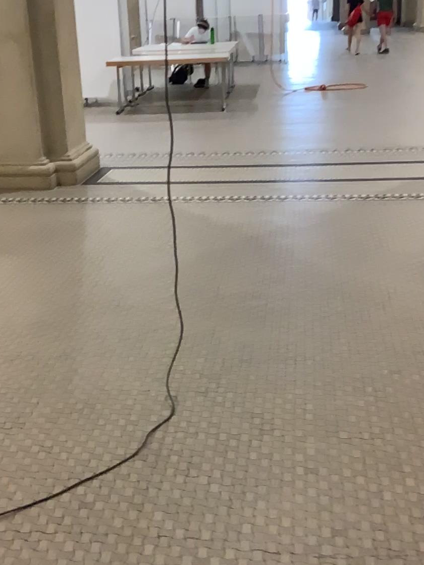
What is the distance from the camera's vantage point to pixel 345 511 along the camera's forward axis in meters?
2.47

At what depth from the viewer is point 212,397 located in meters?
3.18

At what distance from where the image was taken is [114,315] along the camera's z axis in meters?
4.01

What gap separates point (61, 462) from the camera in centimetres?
277

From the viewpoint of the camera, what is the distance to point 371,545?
2320 millimetres

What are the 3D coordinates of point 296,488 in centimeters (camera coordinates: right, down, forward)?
(27, 66, 259)

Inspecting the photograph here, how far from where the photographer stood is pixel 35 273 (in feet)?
15.3

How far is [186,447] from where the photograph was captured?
9.32 ft

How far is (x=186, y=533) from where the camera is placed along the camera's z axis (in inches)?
94.2

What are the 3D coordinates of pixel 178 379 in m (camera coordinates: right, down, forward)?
(-0.14, 0.40, 3.34)

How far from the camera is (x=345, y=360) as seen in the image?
3458 mm

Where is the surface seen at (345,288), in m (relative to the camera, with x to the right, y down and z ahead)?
(0.70, 0.03, 4.26)
